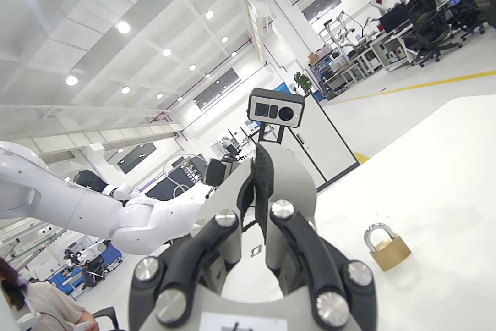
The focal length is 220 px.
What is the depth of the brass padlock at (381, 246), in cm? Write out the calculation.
Real size ≈ 4.4 cm
Opposite edges: (371, 254), (398, 234)
Apparent size = √((398 − 371)² + (254 − 234)²) = 34 px
Depth = focal length × real size / apparent size = 220 × 4.4 / 34 = 28.5 cm
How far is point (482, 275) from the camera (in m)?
0.202
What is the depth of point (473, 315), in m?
0.181
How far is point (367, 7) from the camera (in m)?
5.631
